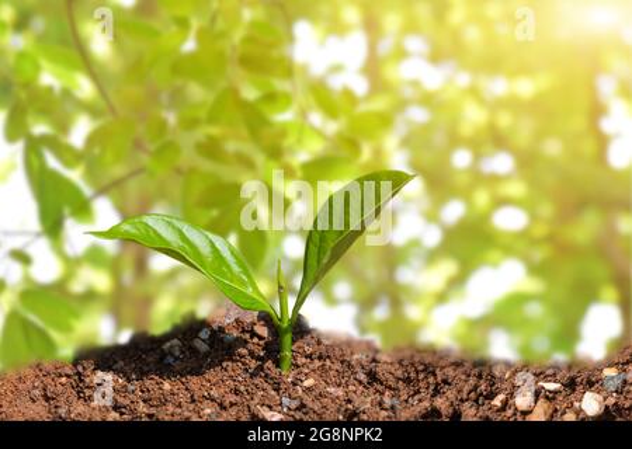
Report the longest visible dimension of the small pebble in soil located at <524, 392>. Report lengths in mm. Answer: 11
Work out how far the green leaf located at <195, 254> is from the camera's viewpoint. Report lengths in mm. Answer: 338
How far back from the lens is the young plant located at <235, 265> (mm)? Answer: 347
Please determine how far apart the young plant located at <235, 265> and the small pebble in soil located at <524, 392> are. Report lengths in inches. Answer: 3.4
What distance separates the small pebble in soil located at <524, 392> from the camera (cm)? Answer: 34.6
